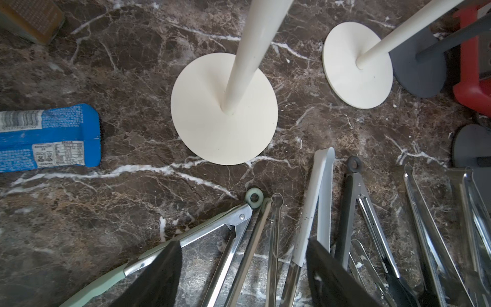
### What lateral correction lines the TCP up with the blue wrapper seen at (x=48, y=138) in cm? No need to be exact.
left by 19

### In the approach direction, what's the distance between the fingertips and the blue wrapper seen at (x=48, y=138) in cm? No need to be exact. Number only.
9

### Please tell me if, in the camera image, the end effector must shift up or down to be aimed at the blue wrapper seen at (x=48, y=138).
up

